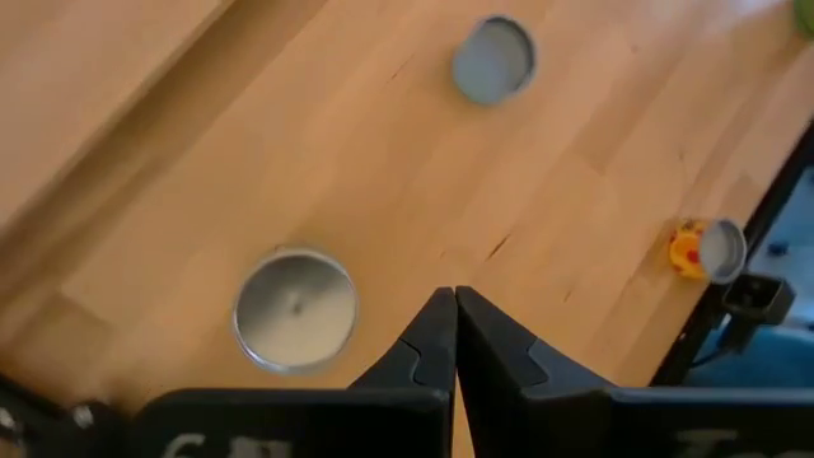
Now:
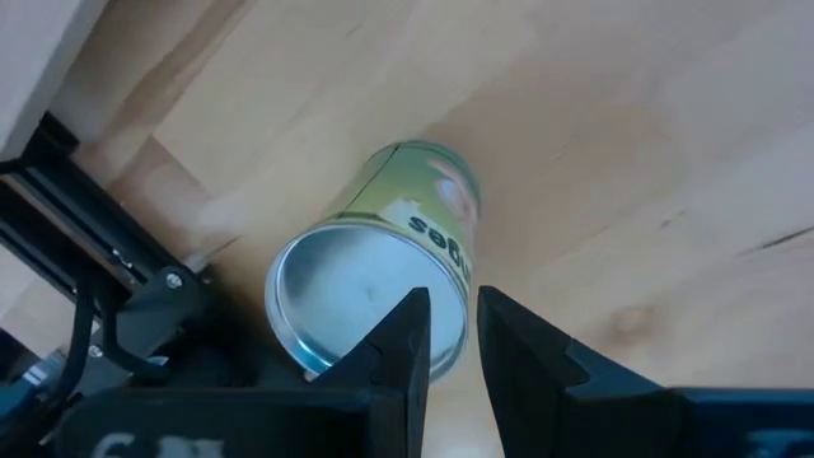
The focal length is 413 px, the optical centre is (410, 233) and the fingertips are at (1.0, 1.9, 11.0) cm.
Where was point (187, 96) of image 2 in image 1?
[97, 252]
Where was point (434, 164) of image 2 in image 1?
[309, 252]
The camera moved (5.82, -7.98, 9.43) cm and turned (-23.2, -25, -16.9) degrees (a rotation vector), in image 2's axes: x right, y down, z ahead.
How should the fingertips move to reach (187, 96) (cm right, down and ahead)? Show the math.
Match in image 1: (97, 252)
Lens distortion: small
Corrected for the turn = (97, 252) rotated by (23.2, 25, 16.9) degrees = (335, 31)
Parallax in x = 335 − 187 = 148 px
Pixels from centre = 335 − 410 = -75 px
Depth = (focal length × move right − pixels from centre × move ahead) ÷ parallax = (413 × 5.82 − (-75) × 9.43) ÷ 148 = (2403.66 − (-707.25)) ÷ 148 = 3110.91 ÷ 148 = 21.0 cm
Right of the camera ≈ -11.5 cm
Down from the camera ≈ -7.1 cm
From the fingertips = (right, down, depth) − fingertips = (-11.5, -7.1, 21.0) − (1.0, 1.9, 11.0) = (-12.5, -9.0, 10.0) cm
If I closed now, would that point be between the fingertips? no
